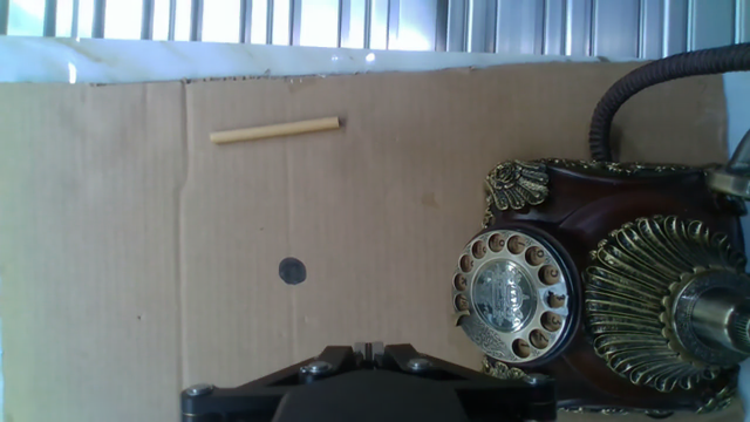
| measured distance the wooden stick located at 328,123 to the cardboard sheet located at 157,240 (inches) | 6.4 |
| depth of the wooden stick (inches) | 16.5 |
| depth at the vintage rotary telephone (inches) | 11.6 |
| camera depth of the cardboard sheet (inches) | 16.5 |
